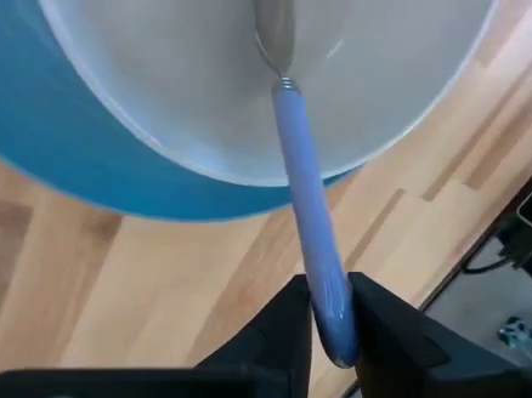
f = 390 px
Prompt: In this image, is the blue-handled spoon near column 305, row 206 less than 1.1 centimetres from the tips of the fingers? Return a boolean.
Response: false

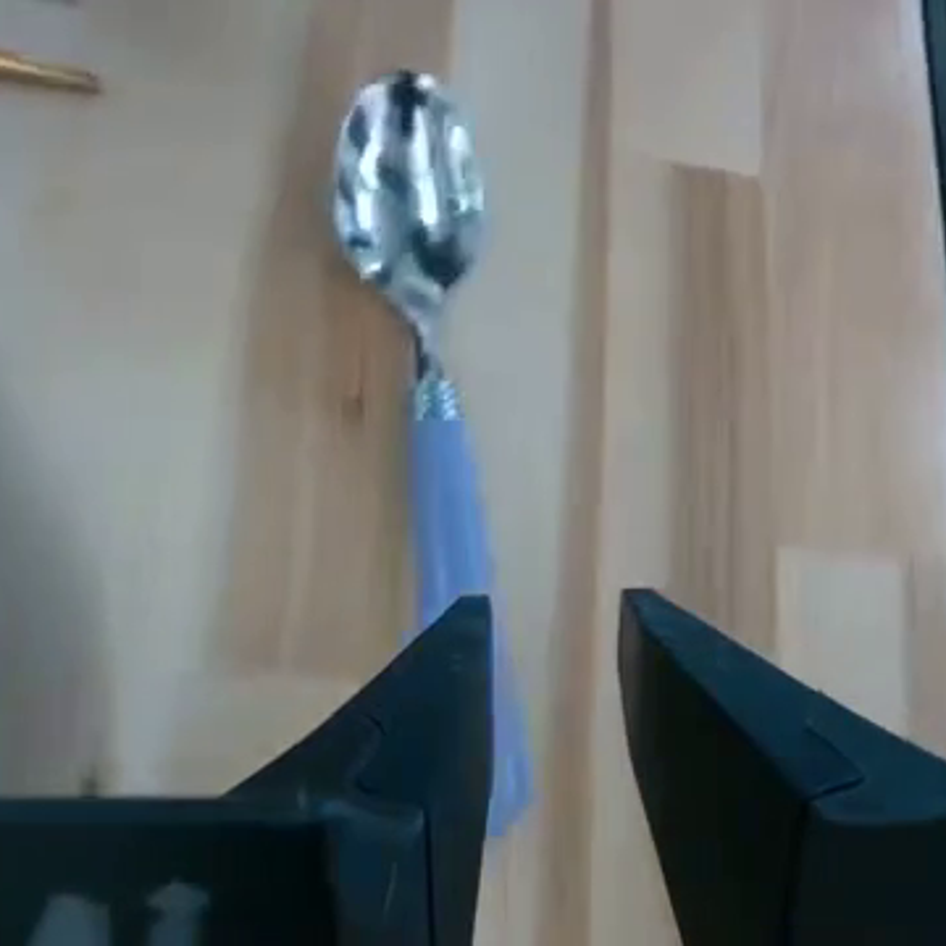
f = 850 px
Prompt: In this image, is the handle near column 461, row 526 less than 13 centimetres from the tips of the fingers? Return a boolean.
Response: true

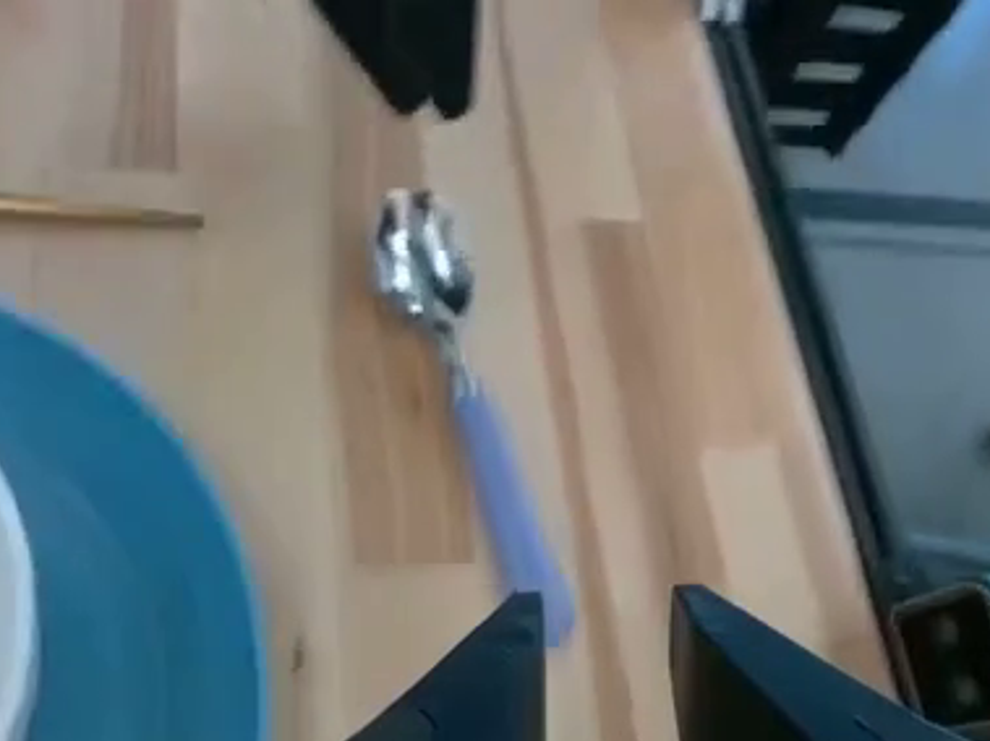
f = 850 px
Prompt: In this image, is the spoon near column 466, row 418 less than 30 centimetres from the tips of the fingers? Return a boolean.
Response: true

